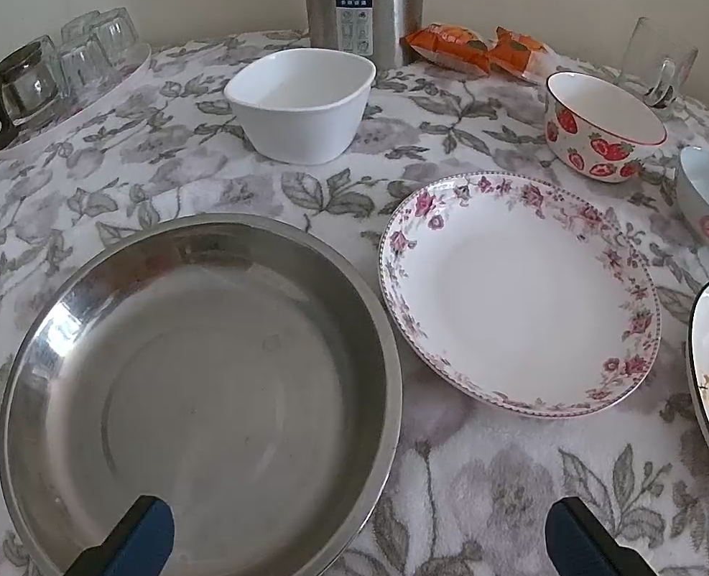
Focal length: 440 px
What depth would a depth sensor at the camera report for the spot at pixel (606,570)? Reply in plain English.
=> 2.5 inches from the camera.
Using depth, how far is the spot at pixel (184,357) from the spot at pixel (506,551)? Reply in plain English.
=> Approximately 8.3 inches.
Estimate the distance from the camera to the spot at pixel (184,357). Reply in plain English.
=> Its depth is about 9.8 inches.
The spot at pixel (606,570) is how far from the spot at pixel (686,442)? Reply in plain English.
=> Estimated: 8.5 inches.
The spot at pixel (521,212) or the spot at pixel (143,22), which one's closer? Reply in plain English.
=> The spot at pixel (521,212), I think.
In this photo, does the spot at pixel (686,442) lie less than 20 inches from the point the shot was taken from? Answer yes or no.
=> yes
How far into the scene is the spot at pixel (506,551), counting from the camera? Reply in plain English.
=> About 7.1 inches.
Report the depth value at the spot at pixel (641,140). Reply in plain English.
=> 12.7 inches or so.
